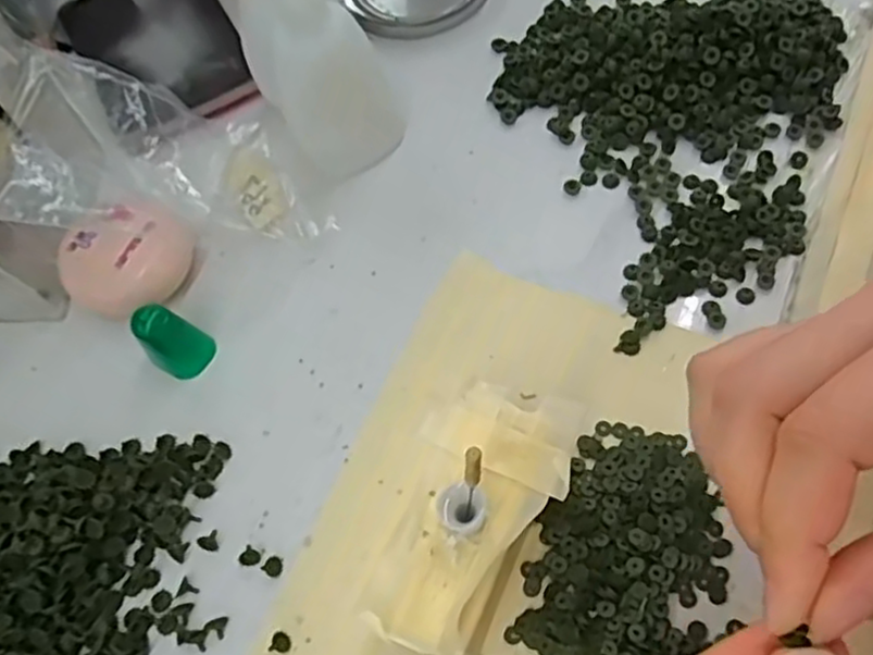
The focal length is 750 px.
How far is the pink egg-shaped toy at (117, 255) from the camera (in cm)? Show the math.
Edges: (56, 260), (194, 260)
Physical size ≈ 5.3 cm
Size in the image = 194 - 56 = 138 px
Depth = focal length · physical size / size in the image = 750 · 5.3 / 138 = 28.8 cm
